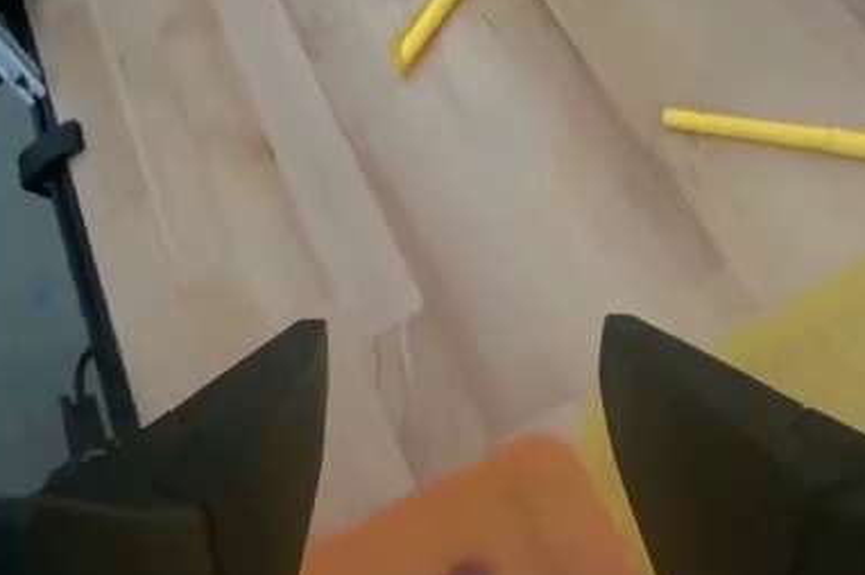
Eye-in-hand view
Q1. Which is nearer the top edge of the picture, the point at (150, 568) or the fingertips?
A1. the fingertips

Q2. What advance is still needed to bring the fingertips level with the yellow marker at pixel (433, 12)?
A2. 35.3 cm

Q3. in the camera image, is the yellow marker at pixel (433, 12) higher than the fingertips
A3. yes

